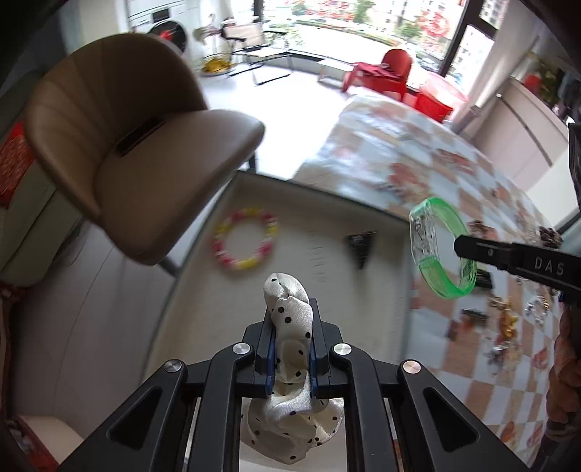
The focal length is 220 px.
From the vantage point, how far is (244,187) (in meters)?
0.246

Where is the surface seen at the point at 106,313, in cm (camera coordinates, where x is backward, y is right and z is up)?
(-66.0, -77.7, -27.3)

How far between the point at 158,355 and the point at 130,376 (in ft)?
2.577

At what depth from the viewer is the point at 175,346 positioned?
0.169 meters

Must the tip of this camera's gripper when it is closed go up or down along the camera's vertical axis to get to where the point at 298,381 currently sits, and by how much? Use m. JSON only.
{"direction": "down", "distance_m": 0.025}

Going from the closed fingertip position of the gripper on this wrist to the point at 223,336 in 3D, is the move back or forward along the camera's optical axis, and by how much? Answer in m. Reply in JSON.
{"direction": "forward", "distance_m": 0.056}

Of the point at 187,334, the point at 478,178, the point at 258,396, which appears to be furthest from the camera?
the point at 478,178

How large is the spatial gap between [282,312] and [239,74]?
88.28 inches

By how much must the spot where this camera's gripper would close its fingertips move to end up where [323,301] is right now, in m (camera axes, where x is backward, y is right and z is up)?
(-0.080, 0.030, -0.016)

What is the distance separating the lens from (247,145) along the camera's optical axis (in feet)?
1.643

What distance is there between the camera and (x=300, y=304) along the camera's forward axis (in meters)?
0.095

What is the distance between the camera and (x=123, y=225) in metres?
0.362

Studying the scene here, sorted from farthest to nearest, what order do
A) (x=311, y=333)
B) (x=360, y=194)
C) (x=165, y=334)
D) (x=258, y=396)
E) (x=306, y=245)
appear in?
(x=360, y=194) > (x=306, y=245) > (x=165, y=334) > (x=311, y=333) > (x=258, y=396)

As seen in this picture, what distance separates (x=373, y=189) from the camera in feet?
0.946

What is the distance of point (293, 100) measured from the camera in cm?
135.3

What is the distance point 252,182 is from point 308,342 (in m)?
0.200

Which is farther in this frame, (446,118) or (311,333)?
(446,118)

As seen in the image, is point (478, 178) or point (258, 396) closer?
point (258, 396)

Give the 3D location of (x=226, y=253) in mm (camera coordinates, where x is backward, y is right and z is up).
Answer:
(-220, -67, -5)

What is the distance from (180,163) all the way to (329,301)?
17.41 inches

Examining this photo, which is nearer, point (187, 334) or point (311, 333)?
point (311, 333)

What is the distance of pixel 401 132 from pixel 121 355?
1.121 metres

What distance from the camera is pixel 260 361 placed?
73 millimetres

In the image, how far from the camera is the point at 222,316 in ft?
0.639

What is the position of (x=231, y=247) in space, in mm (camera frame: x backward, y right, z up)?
(-227, -64, 0)

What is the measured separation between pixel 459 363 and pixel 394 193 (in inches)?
9.74

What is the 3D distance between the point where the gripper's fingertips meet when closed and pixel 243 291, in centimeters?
9.1
